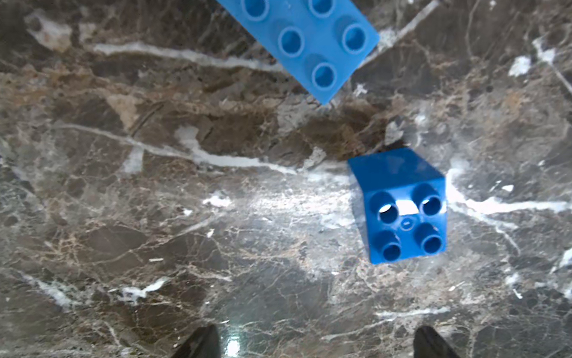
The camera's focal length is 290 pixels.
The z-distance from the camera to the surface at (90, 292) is 6.8 in.
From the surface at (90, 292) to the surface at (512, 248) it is 9.6 in.
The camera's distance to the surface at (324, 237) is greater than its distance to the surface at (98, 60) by 1.1 in.
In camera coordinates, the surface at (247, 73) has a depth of 5.1 in.
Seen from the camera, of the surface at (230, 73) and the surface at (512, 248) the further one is the surface at (512, 248).
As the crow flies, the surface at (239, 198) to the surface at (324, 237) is 2.0 in.
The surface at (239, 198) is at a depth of 5.9 in.
